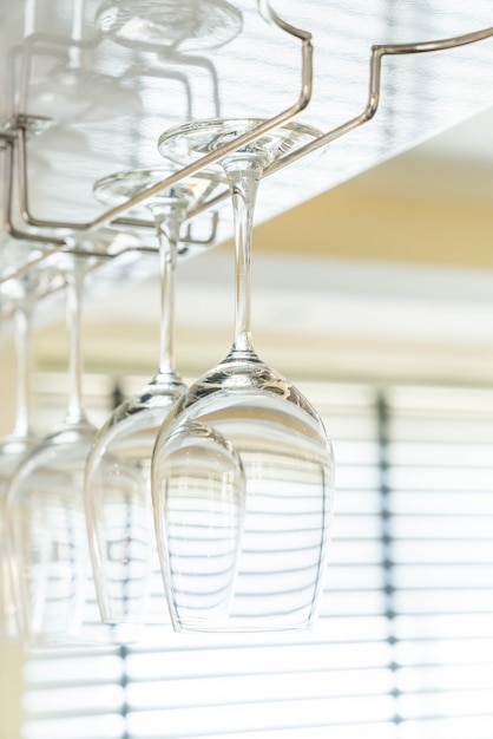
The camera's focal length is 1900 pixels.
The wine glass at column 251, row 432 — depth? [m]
I'd say 0.779 meters.
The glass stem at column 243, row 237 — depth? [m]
I'd say 0.837 meters.
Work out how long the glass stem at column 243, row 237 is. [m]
It measures roughly 0.087 meters.
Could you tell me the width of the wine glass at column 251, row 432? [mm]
About 70 millimeters across.
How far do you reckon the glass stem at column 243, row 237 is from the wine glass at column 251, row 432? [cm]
I'd say 10.2 centimeters.
